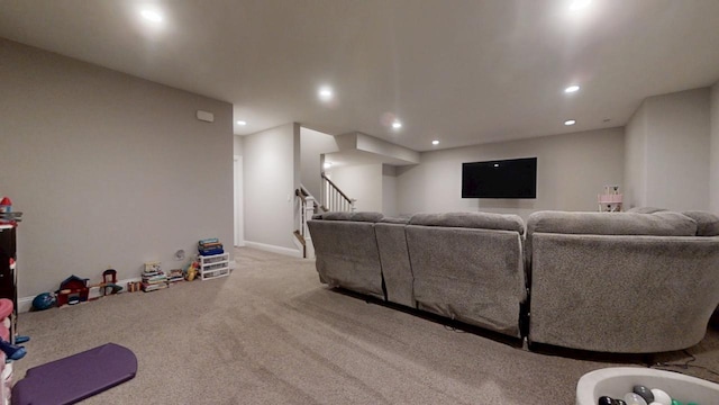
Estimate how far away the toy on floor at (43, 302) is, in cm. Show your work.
Endpoints: (32, 301), (55, 301)
True size ~ 21.1 cm
Size in the image = 55 - 32 = 23 px
Focal length ~ 270 px
Distance from the camera = focal length * true size / size in the image = 270 * 21.1 / 23 = 247.7 cm
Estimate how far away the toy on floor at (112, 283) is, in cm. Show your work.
Endpoints: (111, 268), (111, 294)
True size ~ 27.4 cm
Size in the image = 294 - 268 = 26 px
Distance from the camera = focal length * true size / size in the image = 270 * 27.4 / 26 = 284.5 cm
